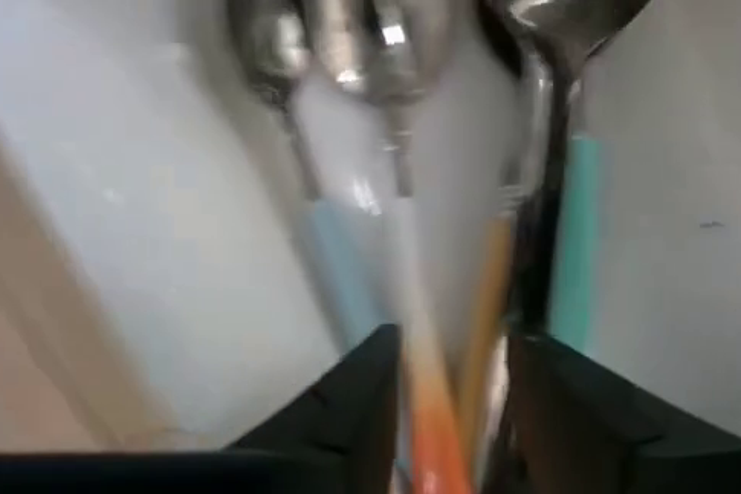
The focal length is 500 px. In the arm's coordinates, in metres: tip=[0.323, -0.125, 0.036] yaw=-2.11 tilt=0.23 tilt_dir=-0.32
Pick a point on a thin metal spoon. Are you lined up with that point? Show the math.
Thin metal spoon: at (268, 34)
Where the gripper would land: (459, 318)
Offset right in the picture ≈ -0.052 m
Offset up in the picture ≈ 0.076 m
Picture right, in the arm's axes = (cos(yaw), sin(yaw)) = (cos(-2.11), sin(-2.11)) = (-0.513, -0.858)
Picture up, in the arm's axes = (-sin(yaw), cos(yaw)) = (0.858, -0.513)
Move = offset right × picture right + offset up × picture up = -0.052 × (-0.513, -0.858) + 0.076 × (0.858, -0.513) = (0.092, 0.006) m
Goal = tip + move = (0.323, -0.125) + (0.092, 0.006) = (0.415, -0.119) m
Length of the move = √(0.092² + 0.006²) = 0.092 m
Lined up (within 0.02 m)? 0.092 ≥ 0.02, so no
